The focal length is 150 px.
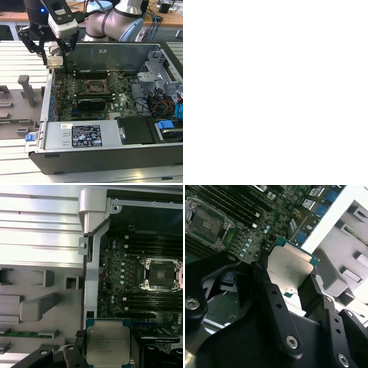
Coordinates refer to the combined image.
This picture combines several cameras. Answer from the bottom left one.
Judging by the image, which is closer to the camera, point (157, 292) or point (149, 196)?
point (149, 196)

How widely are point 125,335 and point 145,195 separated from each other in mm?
174

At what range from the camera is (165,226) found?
287mm

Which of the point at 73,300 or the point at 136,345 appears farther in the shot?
the point at 73,300

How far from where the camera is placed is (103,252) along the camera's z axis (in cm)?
34.8

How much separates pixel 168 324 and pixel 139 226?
0.765 feet

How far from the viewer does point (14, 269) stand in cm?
36.1

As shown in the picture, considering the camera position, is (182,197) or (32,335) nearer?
(182,197)

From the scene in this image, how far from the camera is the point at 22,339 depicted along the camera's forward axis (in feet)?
1.180

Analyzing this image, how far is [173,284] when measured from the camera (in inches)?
13.28

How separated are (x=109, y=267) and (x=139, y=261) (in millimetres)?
72

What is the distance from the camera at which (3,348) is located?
0.337 metres

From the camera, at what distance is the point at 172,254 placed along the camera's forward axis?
1.116ft

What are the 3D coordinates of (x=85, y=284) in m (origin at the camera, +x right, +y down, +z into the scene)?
(-0.007, 0.010, 0.195)

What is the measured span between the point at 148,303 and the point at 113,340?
0.752 ft

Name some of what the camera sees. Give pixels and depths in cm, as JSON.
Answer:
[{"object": "holder", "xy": [31, 307], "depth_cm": 22.0}, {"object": "cpu", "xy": [108, 345], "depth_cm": 14.1}, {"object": "socket", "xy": [160, 274], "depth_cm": 33.9}]

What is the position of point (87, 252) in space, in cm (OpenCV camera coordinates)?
(-0.6, -3.3, 21.1)

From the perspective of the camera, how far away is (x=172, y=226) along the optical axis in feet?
0.932
